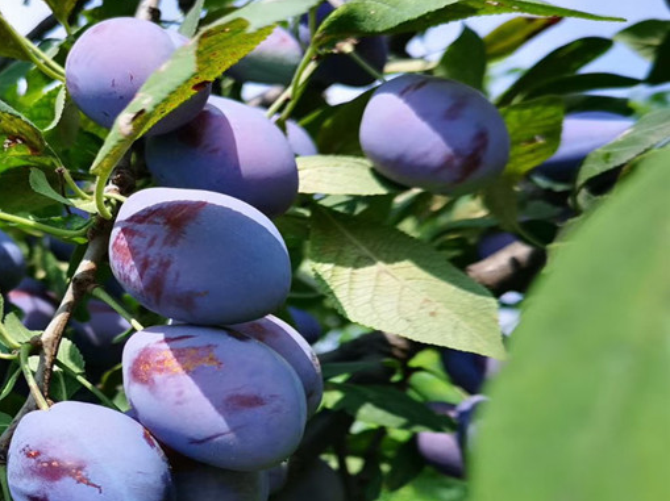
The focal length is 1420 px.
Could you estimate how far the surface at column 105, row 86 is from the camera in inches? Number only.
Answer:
13.1
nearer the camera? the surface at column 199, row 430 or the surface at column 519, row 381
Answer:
surface at column 519, row 381
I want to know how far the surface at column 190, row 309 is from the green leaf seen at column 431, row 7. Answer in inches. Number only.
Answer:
3.5
